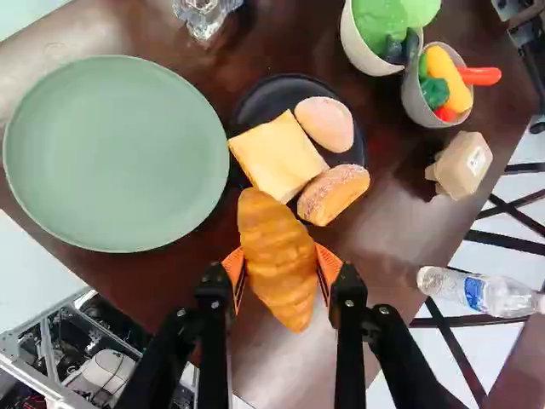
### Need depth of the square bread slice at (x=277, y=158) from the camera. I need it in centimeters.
about 30.5 cm

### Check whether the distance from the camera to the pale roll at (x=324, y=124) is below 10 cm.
no

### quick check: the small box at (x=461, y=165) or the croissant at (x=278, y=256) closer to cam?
the croissant

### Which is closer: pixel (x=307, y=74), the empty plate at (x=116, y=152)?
the empty plate at (x=116, y=152)

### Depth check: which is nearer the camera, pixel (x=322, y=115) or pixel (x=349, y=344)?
pixel (x=349, y=344)

